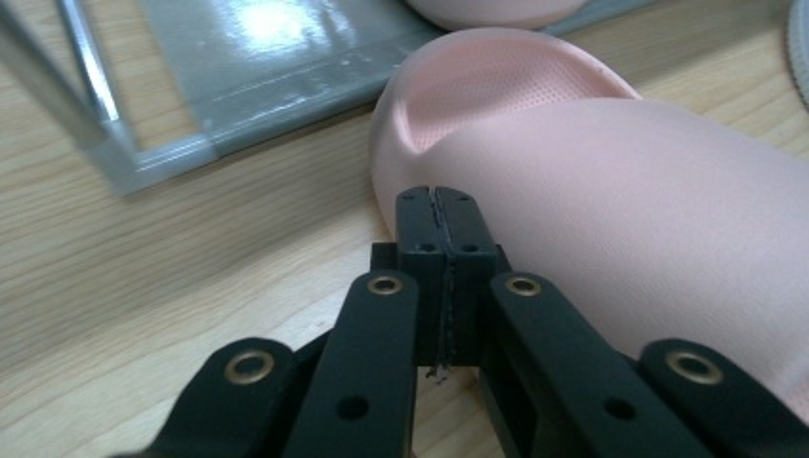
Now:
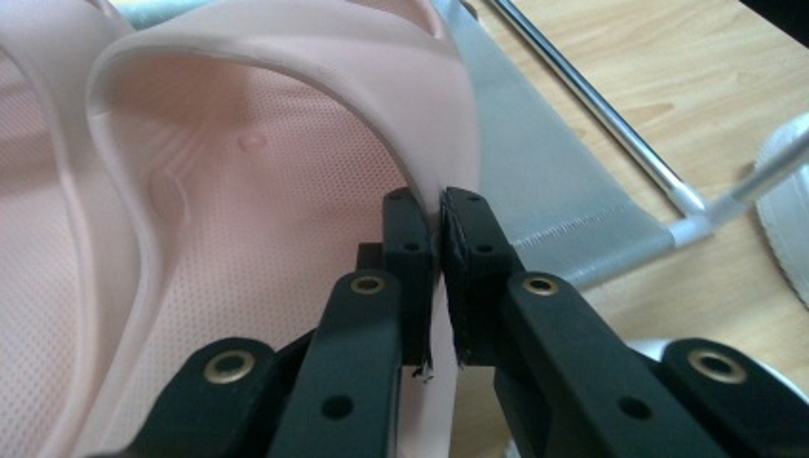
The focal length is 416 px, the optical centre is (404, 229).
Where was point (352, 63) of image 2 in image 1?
out of view
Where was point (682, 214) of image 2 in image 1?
out of view
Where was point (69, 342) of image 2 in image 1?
out of view
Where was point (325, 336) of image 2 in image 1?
on the gripper
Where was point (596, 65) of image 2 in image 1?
out of view
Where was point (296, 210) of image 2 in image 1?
out of view
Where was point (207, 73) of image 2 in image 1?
out of view
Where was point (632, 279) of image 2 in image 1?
out of view
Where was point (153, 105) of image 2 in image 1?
out of view
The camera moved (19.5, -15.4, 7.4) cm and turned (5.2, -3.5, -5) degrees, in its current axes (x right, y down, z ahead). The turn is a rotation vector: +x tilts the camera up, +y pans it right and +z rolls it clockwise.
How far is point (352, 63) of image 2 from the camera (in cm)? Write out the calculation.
In image 1: out of view, so can't triangulate
Depth ~ 10.4 cm
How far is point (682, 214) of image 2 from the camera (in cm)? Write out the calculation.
In image 1: out of view, so can't triangulate
Depth ~ 21.3 cm
